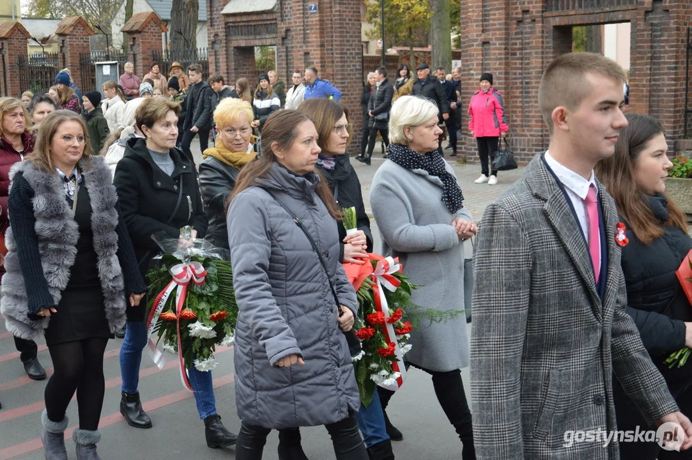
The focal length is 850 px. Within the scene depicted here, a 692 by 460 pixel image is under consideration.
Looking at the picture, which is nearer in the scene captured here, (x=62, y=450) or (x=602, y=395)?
(x=602, y=395)

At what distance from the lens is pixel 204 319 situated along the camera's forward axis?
444 centimetres

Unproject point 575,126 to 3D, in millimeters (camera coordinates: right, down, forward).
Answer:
(651, -293, 2410)

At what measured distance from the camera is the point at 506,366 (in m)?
2.40

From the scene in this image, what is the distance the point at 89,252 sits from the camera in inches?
179

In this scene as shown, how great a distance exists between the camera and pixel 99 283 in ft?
15.0

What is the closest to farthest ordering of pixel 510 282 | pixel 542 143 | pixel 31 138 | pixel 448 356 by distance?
pixel 510 282 < pixel 448 356 < pixel 31 138 < pixel 542 143

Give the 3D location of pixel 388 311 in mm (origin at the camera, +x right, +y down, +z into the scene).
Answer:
(208, 403, 4195)

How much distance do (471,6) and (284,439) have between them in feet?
46.2

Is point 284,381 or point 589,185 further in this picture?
point 284,381

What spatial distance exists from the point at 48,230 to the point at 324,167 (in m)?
1.48

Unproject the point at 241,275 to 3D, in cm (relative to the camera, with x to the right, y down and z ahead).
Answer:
(-42, 18, 341)

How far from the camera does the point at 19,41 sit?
31672 millimetres

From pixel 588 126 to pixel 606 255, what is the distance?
1.34ft

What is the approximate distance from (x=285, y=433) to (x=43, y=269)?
1.52m

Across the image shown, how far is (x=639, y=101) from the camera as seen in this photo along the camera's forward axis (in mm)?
14625

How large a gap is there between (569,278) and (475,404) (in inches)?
17.8

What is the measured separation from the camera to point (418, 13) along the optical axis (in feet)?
128

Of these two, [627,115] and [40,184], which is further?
[40,184]

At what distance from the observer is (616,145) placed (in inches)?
134

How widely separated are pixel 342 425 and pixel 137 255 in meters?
2.07

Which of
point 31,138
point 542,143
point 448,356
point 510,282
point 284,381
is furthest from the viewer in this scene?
point 542,143

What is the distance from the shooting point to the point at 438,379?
4359 mm
